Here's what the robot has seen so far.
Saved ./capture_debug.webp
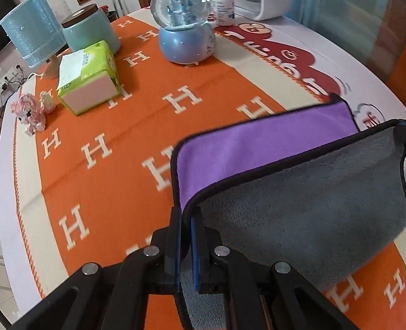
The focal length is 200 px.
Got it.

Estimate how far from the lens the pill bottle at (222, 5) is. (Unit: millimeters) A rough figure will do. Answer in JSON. {"answer_mm": 333}
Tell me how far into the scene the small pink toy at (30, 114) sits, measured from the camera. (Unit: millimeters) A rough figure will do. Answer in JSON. {"answer_mm": 256}
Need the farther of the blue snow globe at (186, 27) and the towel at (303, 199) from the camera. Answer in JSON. {"answer": "blue snow globe"}
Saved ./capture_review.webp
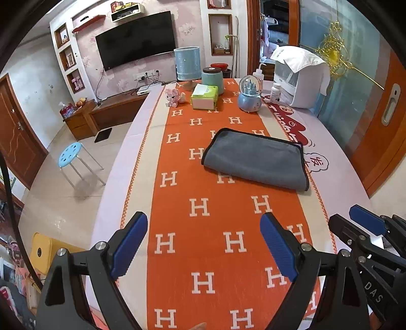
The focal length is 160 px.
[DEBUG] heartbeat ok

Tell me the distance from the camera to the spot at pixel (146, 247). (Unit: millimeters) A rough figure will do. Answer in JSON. {"answer_mm": 302}
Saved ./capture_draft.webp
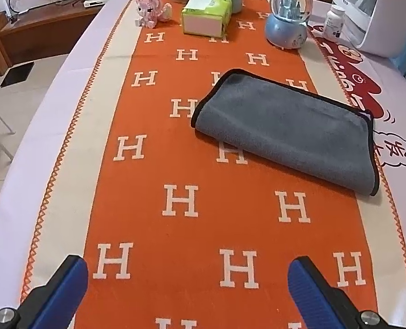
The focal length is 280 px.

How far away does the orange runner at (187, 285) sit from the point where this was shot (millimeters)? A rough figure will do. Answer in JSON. {"answer_mm": 291}
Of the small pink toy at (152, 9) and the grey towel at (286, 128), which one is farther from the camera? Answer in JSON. {"answer": "small pink toy"}
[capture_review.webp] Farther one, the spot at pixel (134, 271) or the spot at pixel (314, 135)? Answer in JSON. {"answer": "spot at pixel (314, 135)"}
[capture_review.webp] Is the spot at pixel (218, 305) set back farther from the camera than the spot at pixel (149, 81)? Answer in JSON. {"answer": false}
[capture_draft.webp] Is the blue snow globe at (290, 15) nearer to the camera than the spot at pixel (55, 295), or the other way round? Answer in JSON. {"answer": "spot at pixel (55, 295)"}
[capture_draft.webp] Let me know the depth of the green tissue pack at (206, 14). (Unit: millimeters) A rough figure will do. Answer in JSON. {"answer_mm": 570}
